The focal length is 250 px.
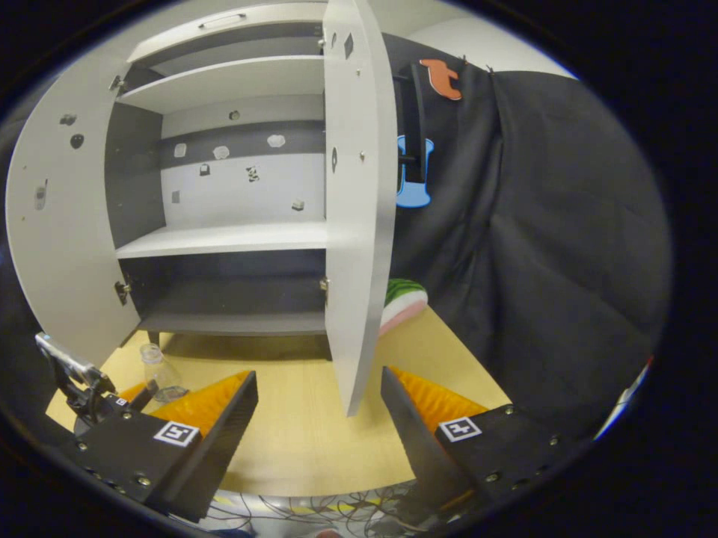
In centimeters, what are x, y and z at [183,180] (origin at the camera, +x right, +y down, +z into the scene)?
(-49.6, -30.7, 51.6)

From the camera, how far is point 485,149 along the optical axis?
75.9 centimetres

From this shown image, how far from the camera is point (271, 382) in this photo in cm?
45.9

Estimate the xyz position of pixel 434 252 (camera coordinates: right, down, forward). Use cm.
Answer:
(31.3, -7.8, 94.6)

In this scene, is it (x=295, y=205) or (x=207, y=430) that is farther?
(x=295, y=205)

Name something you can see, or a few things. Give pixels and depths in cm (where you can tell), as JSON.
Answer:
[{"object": "wooden tabletop", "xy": [300, 425], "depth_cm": 36.1}, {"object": "bottle", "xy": [155, 365]}]

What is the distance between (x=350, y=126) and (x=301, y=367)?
554 millimetres

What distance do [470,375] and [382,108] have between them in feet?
2.12

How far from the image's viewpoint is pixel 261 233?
485mm

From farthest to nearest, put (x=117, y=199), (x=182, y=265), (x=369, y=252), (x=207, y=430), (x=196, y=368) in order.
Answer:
(x=182, y=265), (x=196, y=368), (x=117, y=199), (x=369, y=252), (x=207, y=430)

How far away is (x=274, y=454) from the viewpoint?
28.1 centimetres

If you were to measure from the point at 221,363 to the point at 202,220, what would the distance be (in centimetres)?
47.0

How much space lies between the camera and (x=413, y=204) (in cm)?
82.7

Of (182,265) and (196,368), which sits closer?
(196,368)

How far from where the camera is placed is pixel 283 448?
0.981 feet

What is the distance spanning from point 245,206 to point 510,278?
1.06 meters

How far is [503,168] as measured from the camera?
80.6cm

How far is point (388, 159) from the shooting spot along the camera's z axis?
0.524 ft
